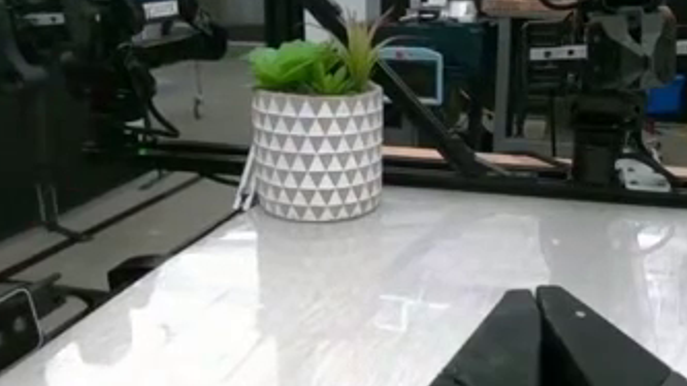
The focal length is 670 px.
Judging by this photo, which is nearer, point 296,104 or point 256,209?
point 296,104

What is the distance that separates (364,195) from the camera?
26.46 inches

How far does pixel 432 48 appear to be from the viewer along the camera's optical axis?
276.3 cm

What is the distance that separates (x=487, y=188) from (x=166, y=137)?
42.8cm

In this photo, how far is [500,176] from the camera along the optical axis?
73.2 centimetres

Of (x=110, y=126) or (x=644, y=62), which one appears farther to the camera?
(x=110, y=126)

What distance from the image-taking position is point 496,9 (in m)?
2.71

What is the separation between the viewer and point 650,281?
514 millimetres

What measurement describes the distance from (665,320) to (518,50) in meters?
2.49

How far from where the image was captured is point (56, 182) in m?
3.12

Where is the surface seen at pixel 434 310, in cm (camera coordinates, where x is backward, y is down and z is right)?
(-48.7, 8.7, 6.8)

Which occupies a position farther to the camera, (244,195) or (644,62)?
(244,195)

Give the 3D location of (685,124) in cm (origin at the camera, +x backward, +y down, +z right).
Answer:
(-403.0, -44.7, 222.1)

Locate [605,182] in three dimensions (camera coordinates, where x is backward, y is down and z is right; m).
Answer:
(-0.701, -0.012, 0.289)

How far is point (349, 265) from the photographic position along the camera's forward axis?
56.9 centimetres

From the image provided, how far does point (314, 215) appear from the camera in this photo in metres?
0.66

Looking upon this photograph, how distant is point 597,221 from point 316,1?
0.38 meters

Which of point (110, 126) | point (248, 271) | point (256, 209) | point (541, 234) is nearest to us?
point (248, 271)

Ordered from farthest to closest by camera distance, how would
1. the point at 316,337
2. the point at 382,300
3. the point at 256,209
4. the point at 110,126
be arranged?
the point at 110,126 → the point at 256,209 → the point at 382,300 → the point at 316,337

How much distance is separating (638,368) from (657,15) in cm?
53.0

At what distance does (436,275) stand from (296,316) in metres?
0.12

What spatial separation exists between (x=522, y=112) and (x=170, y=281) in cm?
261.3

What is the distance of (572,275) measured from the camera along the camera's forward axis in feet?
1.74
